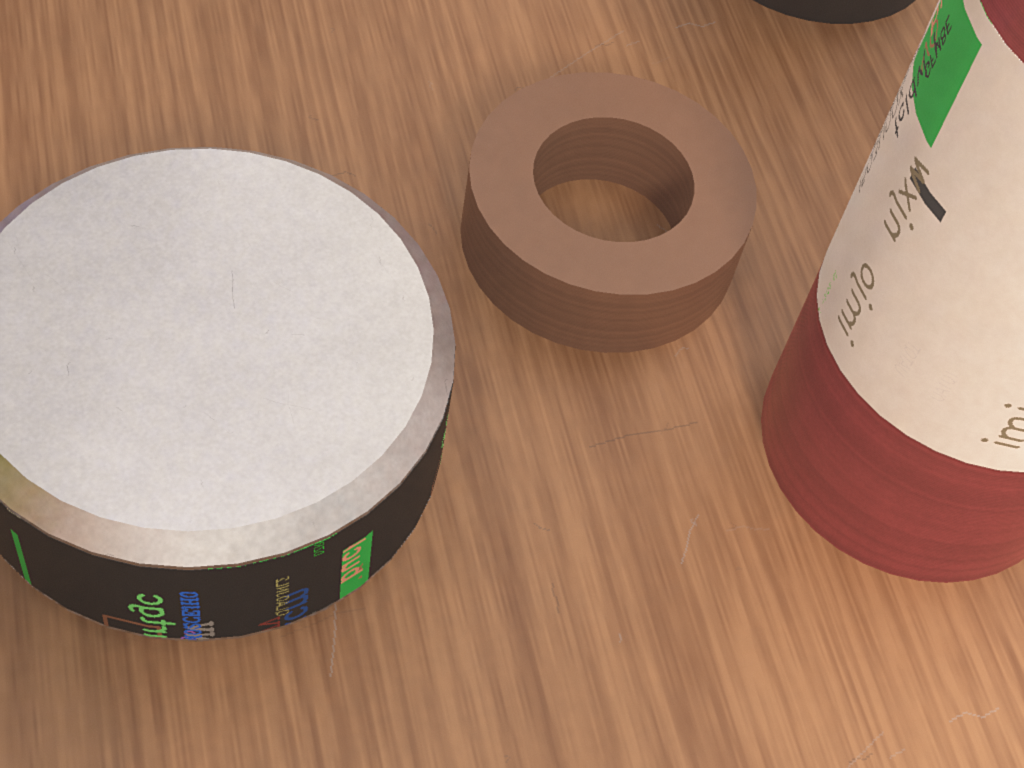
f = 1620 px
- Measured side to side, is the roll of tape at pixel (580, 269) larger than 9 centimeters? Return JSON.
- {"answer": false}
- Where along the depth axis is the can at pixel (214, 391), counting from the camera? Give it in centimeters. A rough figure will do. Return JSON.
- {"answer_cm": 26}
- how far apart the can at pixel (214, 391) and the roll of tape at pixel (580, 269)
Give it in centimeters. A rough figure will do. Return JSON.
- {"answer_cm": 8}
